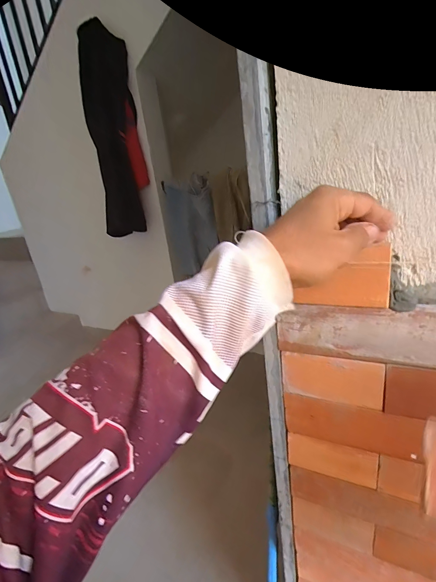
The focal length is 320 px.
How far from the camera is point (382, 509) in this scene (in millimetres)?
405

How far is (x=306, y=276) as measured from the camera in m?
0.243

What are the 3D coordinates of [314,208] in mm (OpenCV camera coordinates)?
(74, -63, 249)

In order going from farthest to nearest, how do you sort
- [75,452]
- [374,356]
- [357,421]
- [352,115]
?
[357,421] > [374,356] > [352,115] > [75,452]

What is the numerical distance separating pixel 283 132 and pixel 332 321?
19.7 cm

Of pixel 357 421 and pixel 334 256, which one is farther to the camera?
pixel 357 421

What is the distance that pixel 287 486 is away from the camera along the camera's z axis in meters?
0.466

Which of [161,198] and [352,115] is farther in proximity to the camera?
[161,198]

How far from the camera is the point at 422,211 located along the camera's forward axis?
0.958 ft

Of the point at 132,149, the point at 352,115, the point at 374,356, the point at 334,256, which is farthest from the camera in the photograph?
the point at 132,149

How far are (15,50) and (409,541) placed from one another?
7.863 feet

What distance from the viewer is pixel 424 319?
0.981 feet

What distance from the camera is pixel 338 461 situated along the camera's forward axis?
1.344ft

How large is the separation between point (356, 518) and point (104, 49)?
167.4 centimetres

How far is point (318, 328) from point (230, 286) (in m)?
0.162

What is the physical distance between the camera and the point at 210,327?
22.8 centimetres

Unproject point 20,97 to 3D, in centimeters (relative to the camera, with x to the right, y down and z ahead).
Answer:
(-108.9, -106.6, 179.7)

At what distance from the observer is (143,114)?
1.432 metres

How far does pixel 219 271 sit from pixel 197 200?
128.2 cm

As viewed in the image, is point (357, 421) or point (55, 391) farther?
point (357, 421)

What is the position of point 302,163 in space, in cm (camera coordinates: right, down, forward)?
(8.3, -12.5, 31.9)

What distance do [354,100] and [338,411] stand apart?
0.325 metres

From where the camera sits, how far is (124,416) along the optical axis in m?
0.222
